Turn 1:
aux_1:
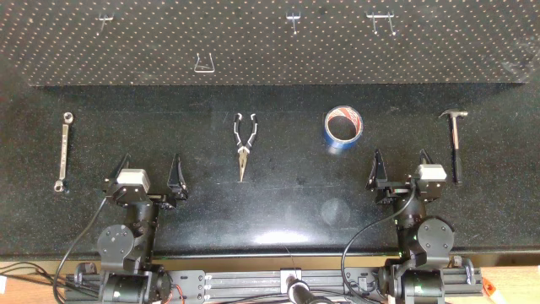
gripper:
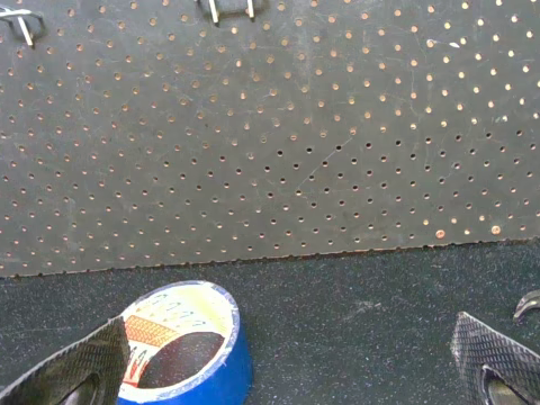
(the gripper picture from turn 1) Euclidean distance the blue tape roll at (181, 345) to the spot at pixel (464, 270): 24.4 centimetres.
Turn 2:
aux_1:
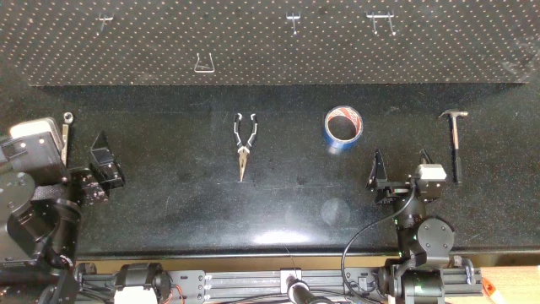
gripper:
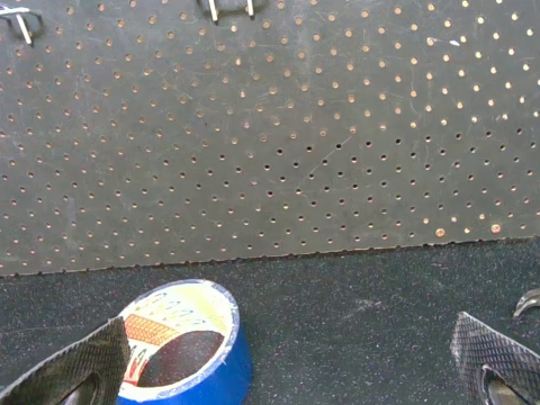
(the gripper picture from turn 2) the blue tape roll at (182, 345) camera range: 28.3 centimetres.
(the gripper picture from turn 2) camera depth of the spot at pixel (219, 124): 31.8 centimetres.
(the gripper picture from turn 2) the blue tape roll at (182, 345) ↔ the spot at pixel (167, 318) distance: 2.5 centimetres.
